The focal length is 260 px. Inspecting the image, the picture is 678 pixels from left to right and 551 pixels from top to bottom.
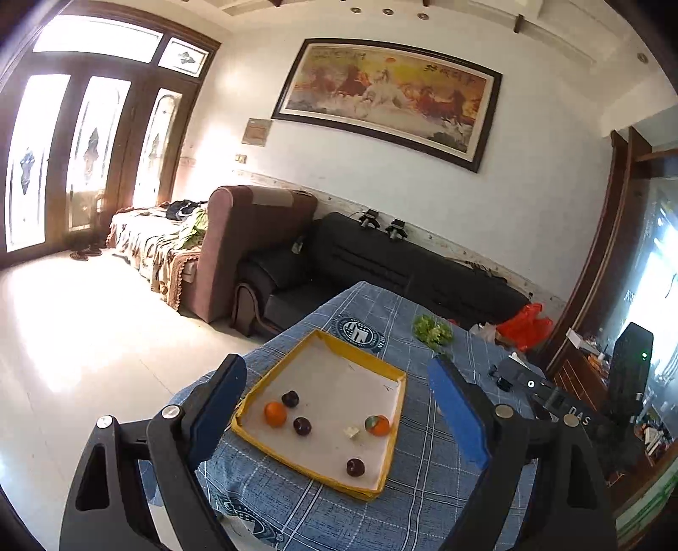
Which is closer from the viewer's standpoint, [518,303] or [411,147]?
[518,303]

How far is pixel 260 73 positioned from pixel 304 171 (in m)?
1.382

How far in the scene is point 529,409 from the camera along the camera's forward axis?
0.559 metres

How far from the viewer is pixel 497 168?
1.577 metres

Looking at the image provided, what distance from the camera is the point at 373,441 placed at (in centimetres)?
38.3

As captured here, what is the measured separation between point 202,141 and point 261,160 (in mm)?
1024

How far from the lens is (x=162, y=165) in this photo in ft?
7.907

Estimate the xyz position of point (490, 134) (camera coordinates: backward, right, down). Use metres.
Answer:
(-1.516, 1.188, -1.168)

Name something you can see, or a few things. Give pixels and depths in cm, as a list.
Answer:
- brown sofa (254,237): 157.1 cm
- pale chunk (351,432): 36.4 cm
- yellow-rimmed white tray (360,360): 56.6 cm

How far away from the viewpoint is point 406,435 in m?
0.418

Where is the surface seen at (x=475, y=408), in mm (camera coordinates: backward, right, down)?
(-78, 50, 45)

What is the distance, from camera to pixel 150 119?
6.194 feet

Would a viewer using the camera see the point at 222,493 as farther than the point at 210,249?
No

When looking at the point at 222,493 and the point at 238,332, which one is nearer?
the point at 222,493

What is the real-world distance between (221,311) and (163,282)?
515mm

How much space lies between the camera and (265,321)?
5.152 ft

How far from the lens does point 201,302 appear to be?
156.0cm

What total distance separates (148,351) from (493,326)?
205.2 centimetres
